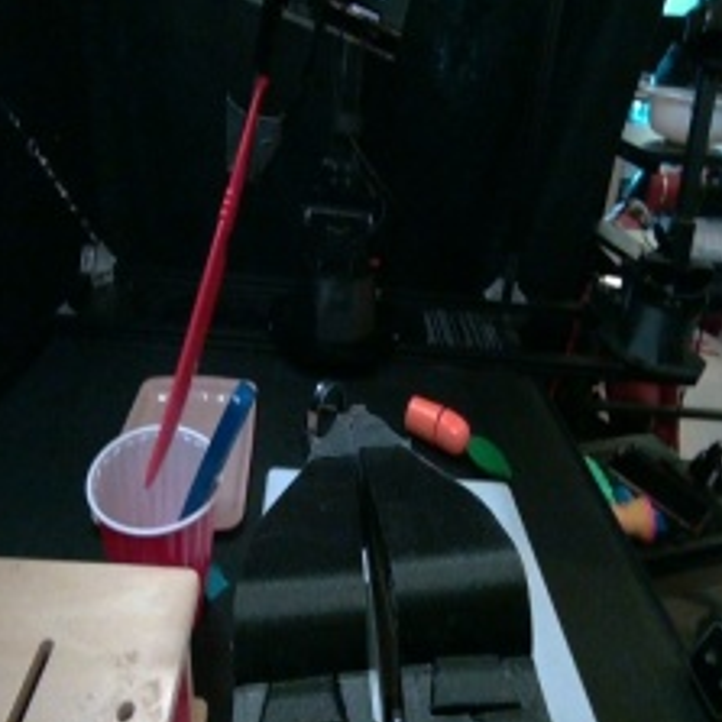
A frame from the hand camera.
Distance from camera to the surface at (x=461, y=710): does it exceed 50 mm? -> Yes
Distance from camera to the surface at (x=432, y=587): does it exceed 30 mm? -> Yes
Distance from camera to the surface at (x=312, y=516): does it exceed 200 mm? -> No
